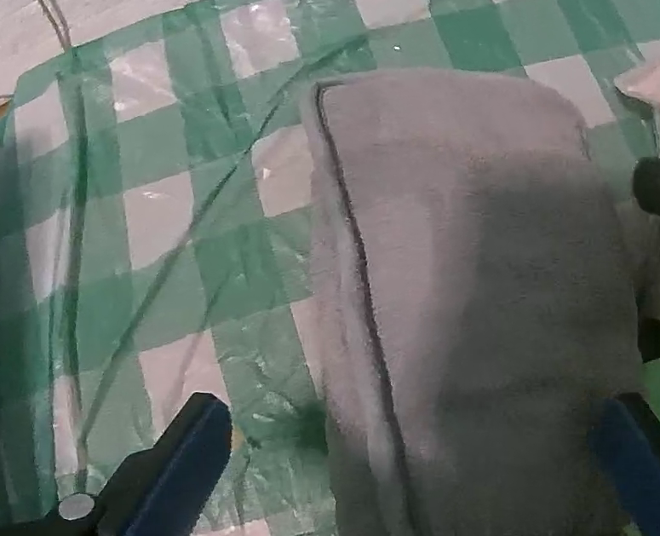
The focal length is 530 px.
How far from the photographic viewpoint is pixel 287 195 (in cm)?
19.7

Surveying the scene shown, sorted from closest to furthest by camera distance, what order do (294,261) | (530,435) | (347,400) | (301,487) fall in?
1. (530,435)
2. (347,400)
3. (301,487)
4. (294,261)

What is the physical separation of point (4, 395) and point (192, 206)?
10.9 centimetres

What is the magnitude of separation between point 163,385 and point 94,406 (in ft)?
0.094

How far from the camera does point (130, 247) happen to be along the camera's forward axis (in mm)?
195

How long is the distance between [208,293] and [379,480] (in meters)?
0.094

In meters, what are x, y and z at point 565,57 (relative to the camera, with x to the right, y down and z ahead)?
(0.100, -0.092, 0.198)

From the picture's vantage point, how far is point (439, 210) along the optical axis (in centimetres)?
14.9

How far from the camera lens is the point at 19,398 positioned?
172 millimetres

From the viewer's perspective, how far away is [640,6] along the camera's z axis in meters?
0.196

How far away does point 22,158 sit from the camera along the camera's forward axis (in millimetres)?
210

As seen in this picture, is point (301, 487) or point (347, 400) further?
point (301, 487)

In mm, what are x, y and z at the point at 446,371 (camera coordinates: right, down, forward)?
(30, 27, 131)

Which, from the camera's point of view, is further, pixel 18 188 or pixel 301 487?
pixel 18 188

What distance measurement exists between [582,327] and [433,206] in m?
0.055

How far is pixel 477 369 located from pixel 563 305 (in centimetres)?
3.0

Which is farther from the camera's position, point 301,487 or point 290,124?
point 290,124

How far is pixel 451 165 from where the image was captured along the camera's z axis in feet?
0.509

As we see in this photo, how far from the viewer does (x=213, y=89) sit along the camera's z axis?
0.693 ft

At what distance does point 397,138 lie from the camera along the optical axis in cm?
16.5

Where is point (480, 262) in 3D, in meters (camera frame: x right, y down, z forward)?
(0.041, -0.001, 0.139)

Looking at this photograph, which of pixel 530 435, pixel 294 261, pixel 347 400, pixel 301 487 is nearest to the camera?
pixel 530 435

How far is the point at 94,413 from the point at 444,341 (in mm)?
126
